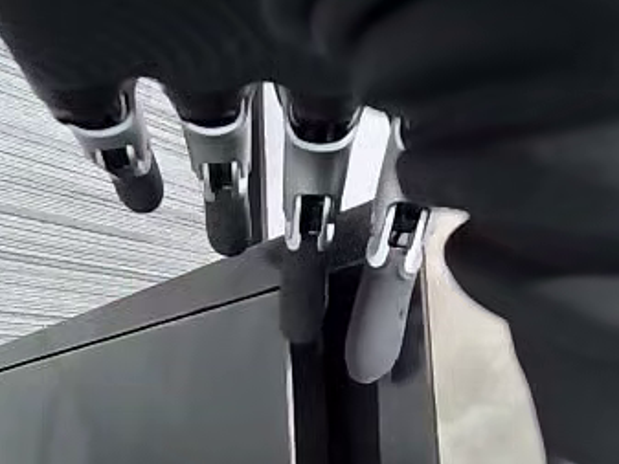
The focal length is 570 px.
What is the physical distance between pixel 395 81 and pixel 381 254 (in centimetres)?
6.9

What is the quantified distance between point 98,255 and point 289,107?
691mm

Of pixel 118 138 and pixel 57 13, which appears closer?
pixel 57 13

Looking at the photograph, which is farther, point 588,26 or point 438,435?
point 438,435

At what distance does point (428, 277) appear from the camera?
0.474 ft

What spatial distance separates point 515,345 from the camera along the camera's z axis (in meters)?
0.073

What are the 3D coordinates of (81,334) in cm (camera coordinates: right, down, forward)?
(-12.0, 5.4, 29.5)

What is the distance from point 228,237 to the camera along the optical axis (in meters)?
0.163

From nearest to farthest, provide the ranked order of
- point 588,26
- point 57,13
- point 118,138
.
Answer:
point 588,26
point 57,13
point 118,138

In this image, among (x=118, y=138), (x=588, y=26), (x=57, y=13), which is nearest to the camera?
(x=588, y=26)

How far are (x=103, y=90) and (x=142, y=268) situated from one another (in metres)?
0.707

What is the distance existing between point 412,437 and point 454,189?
0.311 feet

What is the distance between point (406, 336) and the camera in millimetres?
145

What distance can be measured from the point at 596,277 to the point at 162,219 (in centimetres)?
80.6

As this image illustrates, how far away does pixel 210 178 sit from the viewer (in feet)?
0.474

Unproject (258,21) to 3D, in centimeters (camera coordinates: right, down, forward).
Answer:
(-0.6, -2.4, 7.3)

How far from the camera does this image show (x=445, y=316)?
0.141 meters

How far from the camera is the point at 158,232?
2.697ft

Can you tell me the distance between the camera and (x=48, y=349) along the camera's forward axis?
1.053 ft

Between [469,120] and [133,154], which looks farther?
[133,154]

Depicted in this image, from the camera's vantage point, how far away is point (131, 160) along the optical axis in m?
0.144

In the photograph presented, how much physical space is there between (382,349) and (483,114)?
83 millimetres

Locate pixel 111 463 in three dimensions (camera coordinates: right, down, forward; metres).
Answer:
(-0.093, 0.108, 0.252)
